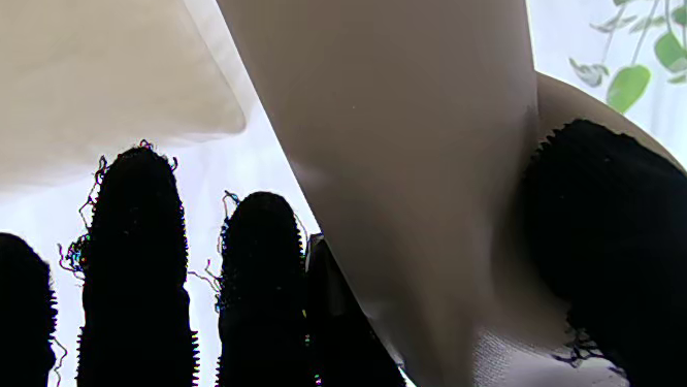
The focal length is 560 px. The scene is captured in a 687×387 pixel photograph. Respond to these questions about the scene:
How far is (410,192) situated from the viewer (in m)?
0.093

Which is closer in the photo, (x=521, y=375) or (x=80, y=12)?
(x=521, y=375)

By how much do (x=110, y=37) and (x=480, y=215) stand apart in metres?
0.403

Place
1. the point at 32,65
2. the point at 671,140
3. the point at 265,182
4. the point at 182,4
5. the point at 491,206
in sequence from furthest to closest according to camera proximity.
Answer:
the point at 671,140 > the point at 265,182 > the point at 182,4 > the point at 32,65 > the point at 491,206

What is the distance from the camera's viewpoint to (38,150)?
0.393 meters

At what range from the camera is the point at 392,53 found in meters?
0.087

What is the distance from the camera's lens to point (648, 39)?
96.2cm

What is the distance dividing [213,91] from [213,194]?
0.298ft

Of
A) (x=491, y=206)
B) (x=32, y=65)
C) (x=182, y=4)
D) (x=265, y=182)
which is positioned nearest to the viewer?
(x=491, y=206)

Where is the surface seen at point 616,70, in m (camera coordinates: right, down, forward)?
(0.423, -0.193, 0.961)

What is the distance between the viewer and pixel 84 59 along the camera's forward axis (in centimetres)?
40.8

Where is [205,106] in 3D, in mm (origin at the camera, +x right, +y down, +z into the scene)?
(-118, -73, 468)

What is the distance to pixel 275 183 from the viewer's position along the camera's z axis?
0.531 m

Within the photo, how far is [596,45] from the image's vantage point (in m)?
0.900

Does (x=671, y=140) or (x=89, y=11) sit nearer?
(x=89, y=11)

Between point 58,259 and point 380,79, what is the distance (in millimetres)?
406

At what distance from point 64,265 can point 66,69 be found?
0.152 meters

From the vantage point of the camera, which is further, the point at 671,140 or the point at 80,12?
the point at 671,140

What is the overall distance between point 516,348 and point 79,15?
416mm

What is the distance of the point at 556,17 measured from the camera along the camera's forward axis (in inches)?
31.80

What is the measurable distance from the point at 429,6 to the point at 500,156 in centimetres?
2.5

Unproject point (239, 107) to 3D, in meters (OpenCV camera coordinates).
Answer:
(-0.092, -0.075, 0.487)

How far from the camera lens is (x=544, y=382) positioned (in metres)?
0.099
